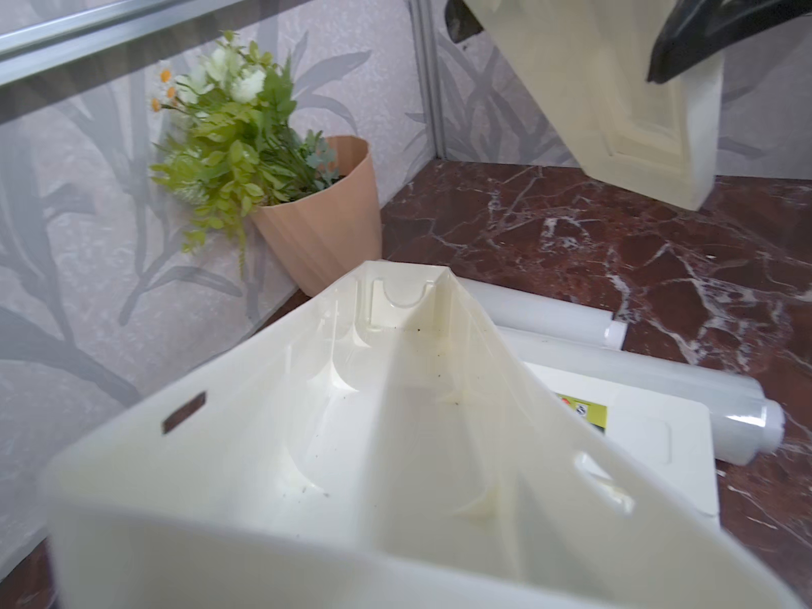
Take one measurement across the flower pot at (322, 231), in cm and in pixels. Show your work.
Actual size ≈ 17.1 cm
Opposite edges: (274, 252), (375, 183)
Size in the image = √((375 - 274)² + (252 - 183)²) = 122 px
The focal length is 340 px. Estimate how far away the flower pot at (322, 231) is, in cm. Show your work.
Distance from the camera = focal length · actual size / size in the image = 340 · 17.1 / 122 = 47.7 cm
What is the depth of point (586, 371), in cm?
29.9
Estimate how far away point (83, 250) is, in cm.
40.2
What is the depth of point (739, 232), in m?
0.447
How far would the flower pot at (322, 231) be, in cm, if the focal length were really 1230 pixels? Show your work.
Distance from the camera = focal length · actual size / size in the image = 1230 · 17.1 / 122 = 172.4 cm
